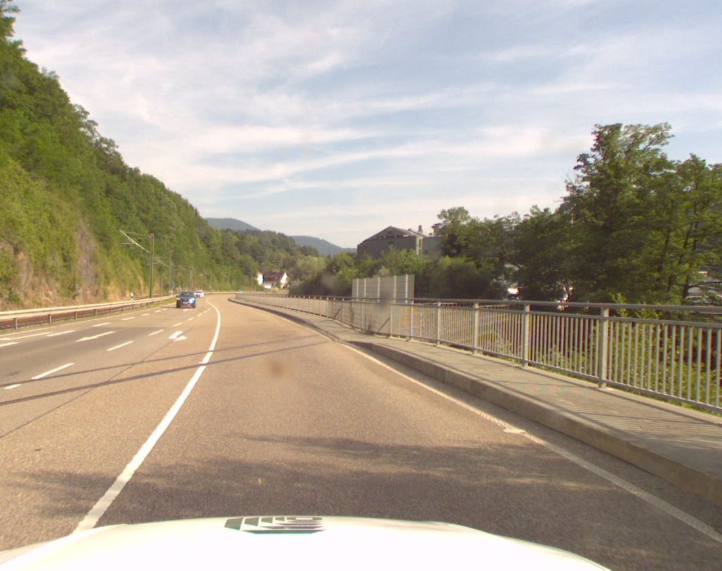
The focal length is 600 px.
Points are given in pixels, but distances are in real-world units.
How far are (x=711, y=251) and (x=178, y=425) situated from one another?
49406mm

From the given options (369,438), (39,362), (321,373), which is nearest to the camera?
(369,438)

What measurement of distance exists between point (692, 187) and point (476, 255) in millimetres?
23526

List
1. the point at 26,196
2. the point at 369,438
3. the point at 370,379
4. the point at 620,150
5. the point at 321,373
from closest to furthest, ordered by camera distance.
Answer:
1. the point at 369,438
2. the point at 370,379
3. the point at 321,373
4. the point at 26,196
5. the point at 620,150

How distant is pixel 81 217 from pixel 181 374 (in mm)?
63137

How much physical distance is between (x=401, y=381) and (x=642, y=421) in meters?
4.37

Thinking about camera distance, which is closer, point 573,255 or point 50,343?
point 50,343

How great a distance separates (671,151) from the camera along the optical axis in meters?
62.7

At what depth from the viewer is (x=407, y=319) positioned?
1854cm

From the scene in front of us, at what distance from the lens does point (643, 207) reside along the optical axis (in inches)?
2019

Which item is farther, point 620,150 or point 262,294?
point 262,294

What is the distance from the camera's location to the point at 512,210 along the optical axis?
2653 inches

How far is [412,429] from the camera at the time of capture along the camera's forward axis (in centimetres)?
685

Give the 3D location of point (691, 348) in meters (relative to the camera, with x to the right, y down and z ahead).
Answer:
(3.54, 0.69, 7.25)

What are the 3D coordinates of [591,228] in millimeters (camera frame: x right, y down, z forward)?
(20753, -5144, 59744)

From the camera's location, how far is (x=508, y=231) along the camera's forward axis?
2588 inches

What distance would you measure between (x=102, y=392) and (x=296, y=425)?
391 centimetres

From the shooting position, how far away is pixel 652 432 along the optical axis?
6.28m

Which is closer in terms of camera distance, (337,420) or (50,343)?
(337,420)

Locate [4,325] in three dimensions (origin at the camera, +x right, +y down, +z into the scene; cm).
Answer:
(-1675, 185, 2568)

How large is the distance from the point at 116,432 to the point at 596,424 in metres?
5.15

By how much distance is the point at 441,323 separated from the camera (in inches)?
615

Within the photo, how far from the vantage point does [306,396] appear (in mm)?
8937
